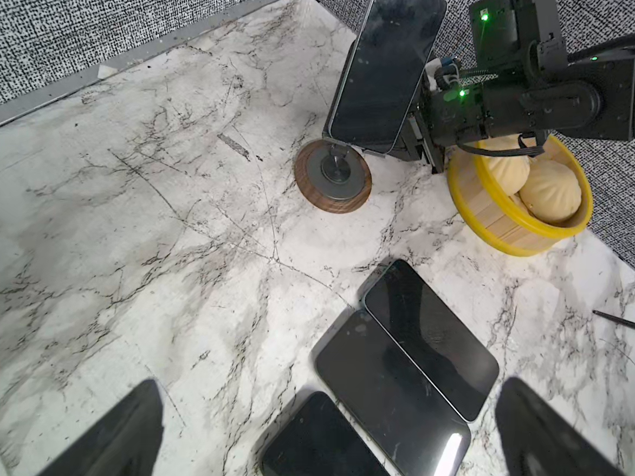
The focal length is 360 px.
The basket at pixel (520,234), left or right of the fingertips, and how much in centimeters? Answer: right 22.5cm
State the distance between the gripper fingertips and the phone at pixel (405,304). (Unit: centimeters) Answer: 29.1cm
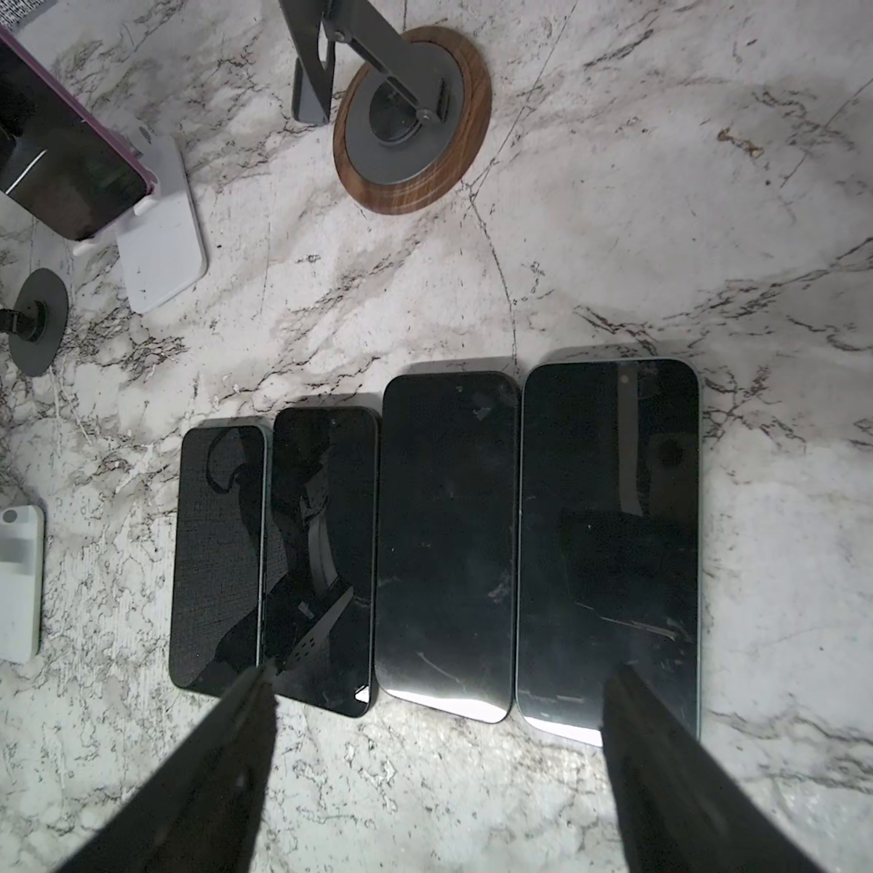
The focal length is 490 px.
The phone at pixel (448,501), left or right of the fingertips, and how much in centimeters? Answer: right 0.8cm
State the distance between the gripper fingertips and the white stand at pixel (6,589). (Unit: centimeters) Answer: 44.6cm
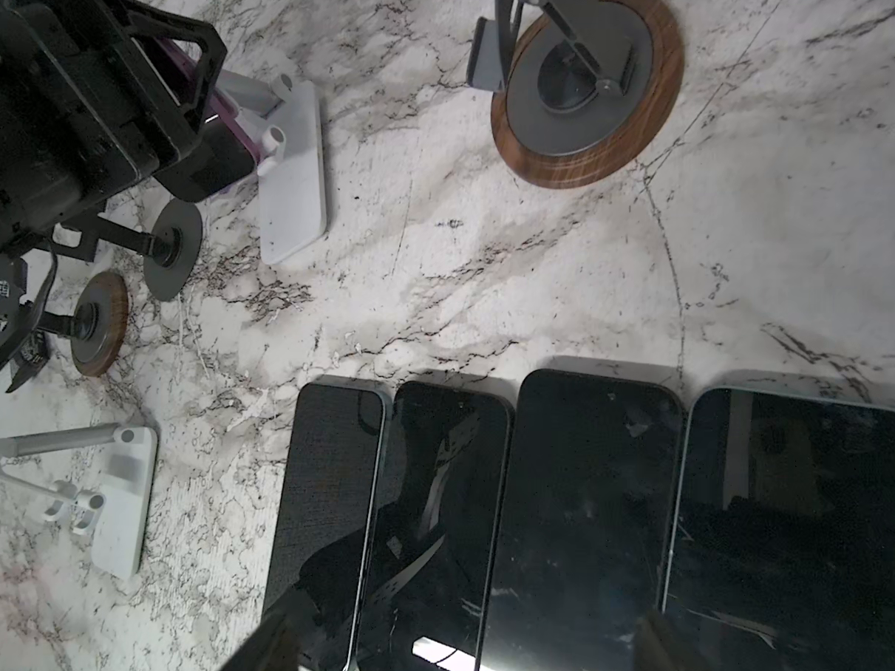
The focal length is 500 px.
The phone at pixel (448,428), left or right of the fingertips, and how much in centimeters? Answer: left 0.4cm
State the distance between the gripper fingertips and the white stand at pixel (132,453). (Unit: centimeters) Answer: 39.7cm
